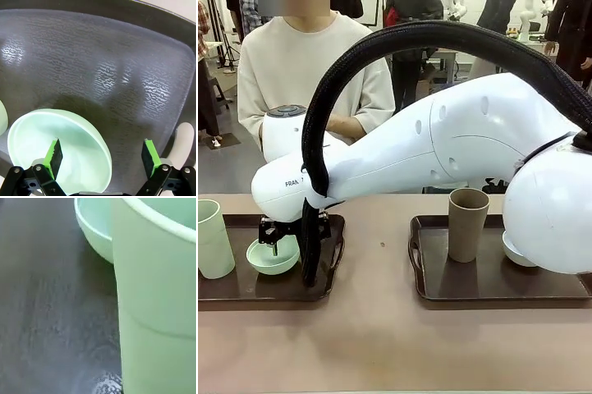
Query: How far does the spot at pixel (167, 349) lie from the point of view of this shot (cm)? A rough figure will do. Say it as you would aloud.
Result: thirteen centimetres
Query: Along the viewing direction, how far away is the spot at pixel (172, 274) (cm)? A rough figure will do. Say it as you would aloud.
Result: ten centimetres
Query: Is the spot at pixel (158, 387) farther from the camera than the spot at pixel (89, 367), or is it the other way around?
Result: the spot at pixel (89, 367)
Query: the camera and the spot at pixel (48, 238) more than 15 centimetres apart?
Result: yes
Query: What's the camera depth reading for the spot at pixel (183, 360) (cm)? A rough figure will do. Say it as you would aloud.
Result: thirteen centimetres
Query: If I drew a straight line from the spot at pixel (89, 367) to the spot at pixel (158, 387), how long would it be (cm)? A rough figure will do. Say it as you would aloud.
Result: nine centimetres
